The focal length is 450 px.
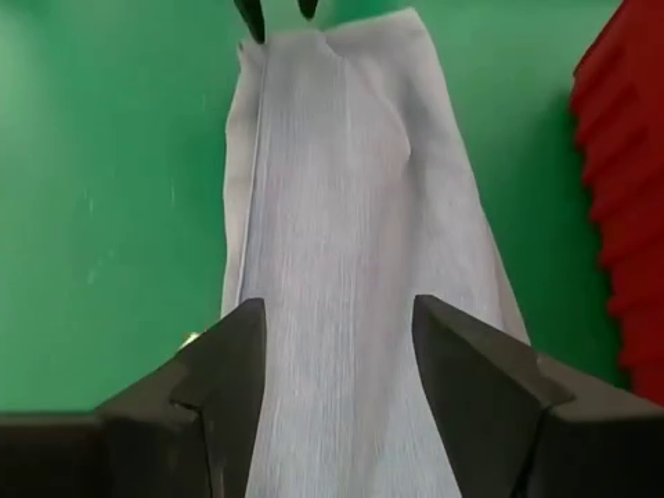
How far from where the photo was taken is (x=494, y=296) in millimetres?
274

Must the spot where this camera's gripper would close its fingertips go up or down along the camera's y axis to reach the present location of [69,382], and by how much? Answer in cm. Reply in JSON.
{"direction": "down", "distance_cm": 5.5}

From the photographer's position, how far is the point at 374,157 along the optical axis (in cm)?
30.2

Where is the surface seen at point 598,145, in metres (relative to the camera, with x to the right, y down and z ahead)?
(0.181, -0.071, 0.321)

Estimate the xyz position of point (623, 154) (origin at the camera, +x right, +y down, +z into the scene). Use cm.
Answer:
(18.1, -5.9, 29.4)

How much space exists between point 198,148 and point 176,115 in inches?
1.37

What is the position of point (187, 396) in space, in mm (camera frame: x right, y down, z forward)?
(-20, 20, 60)

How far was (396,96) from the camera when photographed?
0.328m

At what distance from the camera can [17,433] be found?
0.107ft

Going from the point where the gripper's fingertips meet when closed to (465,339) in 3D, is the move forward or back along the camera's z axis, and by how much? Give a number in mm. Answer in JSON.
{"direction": "back", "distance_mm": 28}

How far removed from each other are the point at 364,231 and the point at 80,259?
177 millimetres

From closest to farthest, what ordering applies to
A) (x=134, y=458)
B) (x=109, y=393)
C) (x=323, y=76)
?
(x=134, y=458) → (x=109, y=393) → (x=323, y=76)

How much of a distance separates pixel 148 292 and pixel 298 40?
0.716ft

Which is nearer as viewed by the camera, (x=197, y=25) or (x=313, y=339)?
(x=313, y=339)

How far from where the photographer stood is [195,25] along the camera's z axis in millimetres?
360

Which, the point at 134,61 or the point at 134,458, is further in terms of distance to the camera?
the point at 134,61

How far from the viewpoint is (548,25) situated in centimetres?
40.7

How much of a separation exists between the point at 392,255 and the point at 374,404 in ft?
0.292

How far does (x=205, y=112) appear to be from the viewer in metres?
0.325

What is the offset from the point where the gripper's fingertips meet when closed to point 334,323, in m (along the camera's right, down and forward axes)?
(-0.001, 0.023, 0.146)

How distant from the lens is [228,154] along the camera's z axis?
0.308 metres

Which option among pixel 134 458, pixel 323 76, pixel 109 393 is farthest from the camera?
pixel 323 76

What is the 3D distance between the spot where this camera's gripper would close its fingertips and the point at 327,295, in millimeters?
153

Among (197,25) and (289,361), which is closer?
(289,361)

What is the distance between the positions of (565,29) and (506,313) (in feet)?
0.918

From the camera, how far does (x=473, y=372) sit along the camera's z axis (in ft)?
0.254

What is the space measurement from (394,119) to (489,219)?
0.094 m
